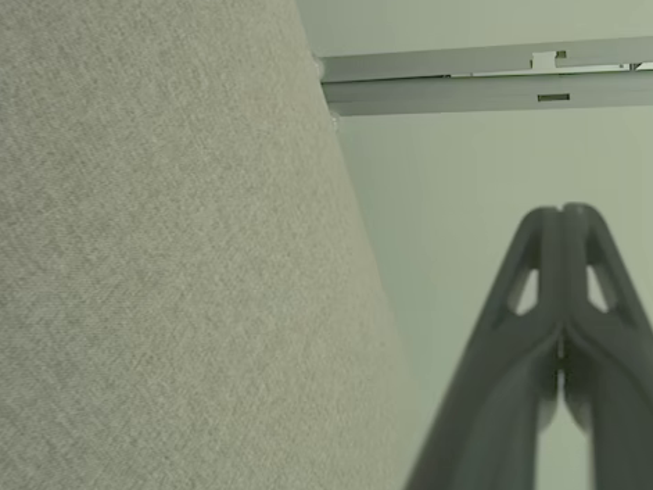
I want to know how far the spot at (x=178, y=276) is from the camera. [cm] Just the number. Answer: 28.5
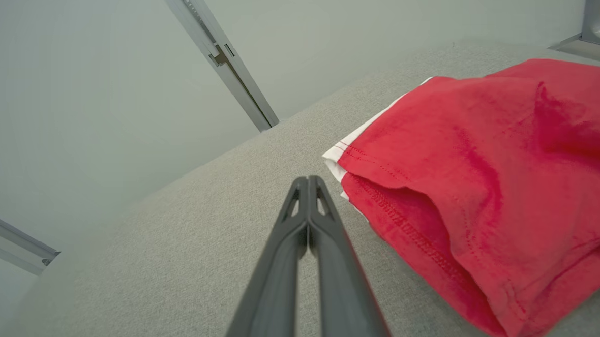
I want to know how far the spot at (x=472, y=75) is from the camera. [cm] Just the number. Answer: 31.6
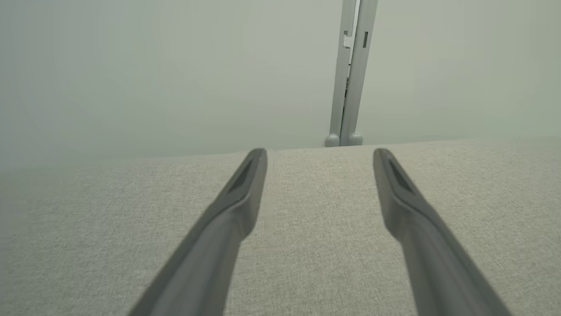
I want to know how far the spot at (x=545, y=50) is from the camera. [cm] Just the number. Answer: 60.6
